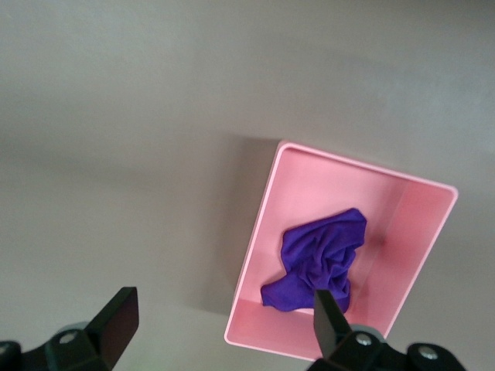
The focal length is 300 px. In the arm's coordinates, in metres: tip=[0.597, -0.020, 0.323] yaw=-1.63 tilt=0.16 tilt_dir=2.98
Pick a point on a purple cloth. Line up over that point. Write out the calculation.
Purple cloth: at (319, 254)
Spot straight below the gripper: (243, 167)
Error right in the picture ≈ 0.120 m
Error up in the picture ≈ -0.138 m
Picture right, in the arm's axes = (cos(yaw), sin(yaw)) = (cos(-1.63), sin(-1.63)) = (-0.059, -0.998)
Picture up, in the arm's axes = (-sin(yaw), cos(yaw)) = (0.998, -0.059)
Move = error right · picture right + error up · picture up = 0.120 · (-0.059, -0.998) + (-0.138) · (0.998, -0.059) = (-0.145, -0.112) m
Goal = tip + move = (0.597, -0.020) + (-0.145, -0.112) = (0.452, -0.132) m
Length of the move = √((-0.145)² + (-0.112)²) = 0.183 m
Lined up already (within 0.02 m)? 0.183 ≥ 0.02, so no
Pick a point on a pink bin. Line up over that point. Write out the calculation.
Pink bin: at (313, 185)
Spot straight below the gripper: (243, 167)
Error right in the picture ≈ 0.113 m
Error up in the picture ≈ -0.030 m
Picture right, in the arm's axes = (cos(yaw), sin(yaw)) = (cos(-1.63), sin(-1.63)) = (-0.059, -0.998)
Picture up, in the arm's axes = (-sin(yaw), cos(yaw)) = (0.998, -0.059)
Move = error right · picture right + error up · picture up = 0.113 · (-0.059, -0.998) + (-0.030) · (0.998, -0.059) = (-0.037, -0.111) m
Goal = tip + move = (0.597, -0.020) + (-0.037, -0.111) = (0.560, -0.131) m
Length of the move = √((-0.037)² + (-0.111)²) = 0.117 m
Lined up already (within 0.02 m)? 0.117 ≥ 0.02, so no
